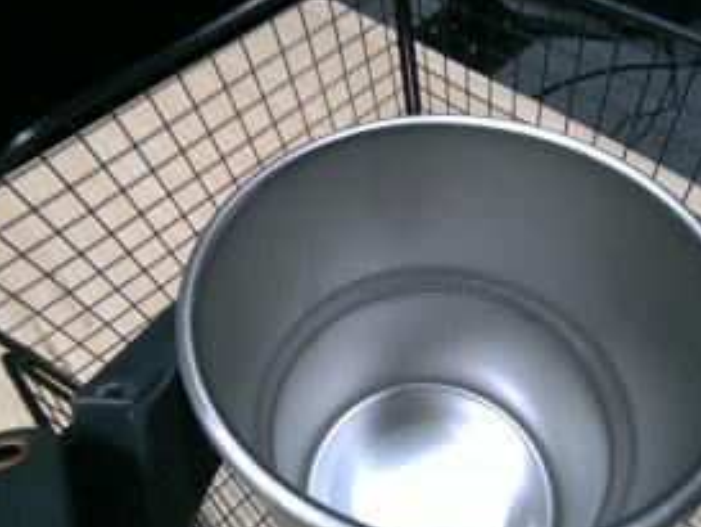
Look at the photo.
The photo places the spot at (286, 291) at a depth of 9.8 cm.
Looking through the camera, the spot at (299, 302) is about 10.2 cm away.
The nearer to the camera, of the spot at (414, 212) and the spot at (401, 374), is the spot at (414, 212).
Measured from the camera, the steel cup @ (468, 358) is 12.8 cm away.
